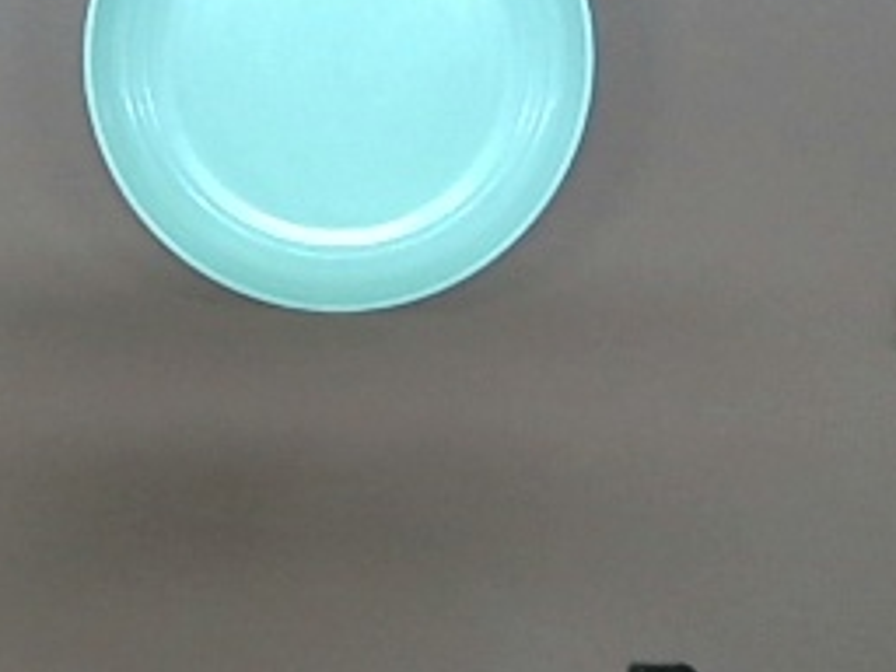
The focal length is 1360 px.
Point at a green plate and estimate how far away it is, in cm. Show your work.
Pixel: (341, 19)
Opposite edges: (85, 57), (593, 57)
Span in the image = 593 - 85 = 508 px
Real span ≈ 19.8 cm
Distance = focal length * real span / span in the image = 1360 * 19.8 / 508 = 53.0 cm
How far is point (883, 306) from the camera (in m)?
0.57
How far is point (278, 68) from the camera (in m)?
0.55
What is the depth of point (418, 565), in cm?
58.4
